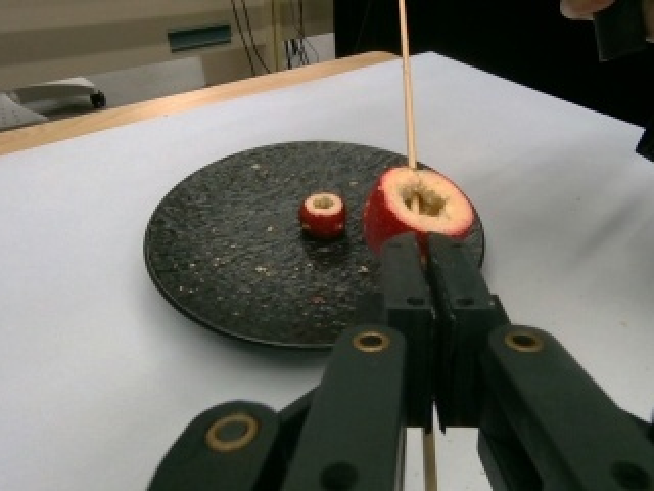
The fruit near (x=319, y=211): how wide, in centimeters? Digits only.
3
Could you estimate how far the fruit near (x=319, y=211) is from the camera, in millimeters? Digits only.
279
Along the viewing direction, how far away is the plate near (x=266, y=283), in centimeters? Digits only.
25
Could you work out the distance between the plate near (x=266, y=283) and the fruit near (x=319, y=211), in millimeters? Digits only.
57
